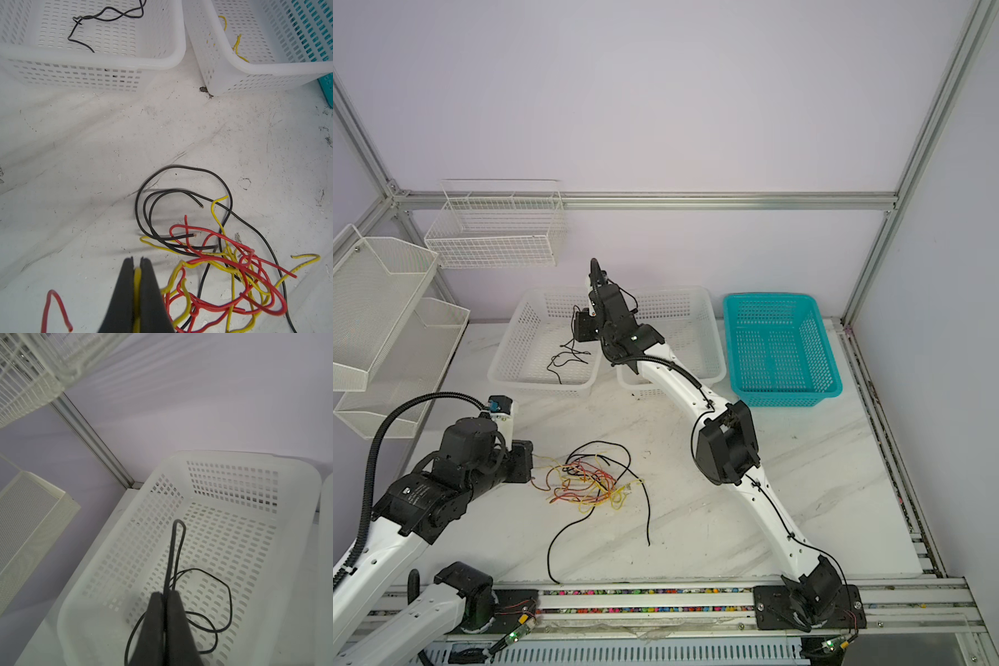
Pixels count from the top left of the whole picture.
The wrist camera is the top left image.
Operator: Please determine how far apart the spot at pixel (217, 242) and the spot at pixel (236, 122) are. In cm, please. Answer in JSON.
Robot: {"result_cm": 20.0}
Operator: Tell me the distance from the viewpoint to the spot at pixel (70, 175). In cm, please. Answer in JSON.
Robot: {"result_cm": 25.1}
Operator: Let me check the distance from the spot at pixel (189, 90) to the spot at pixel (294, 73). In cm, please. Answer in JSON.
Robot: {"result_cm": 15.1}
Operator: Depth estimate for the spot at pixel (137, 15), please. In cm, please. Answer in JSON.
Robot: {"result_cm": 36.3}
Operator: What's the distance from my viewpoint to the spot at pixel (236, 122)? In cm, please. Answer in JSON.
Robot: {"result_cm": 36.4}
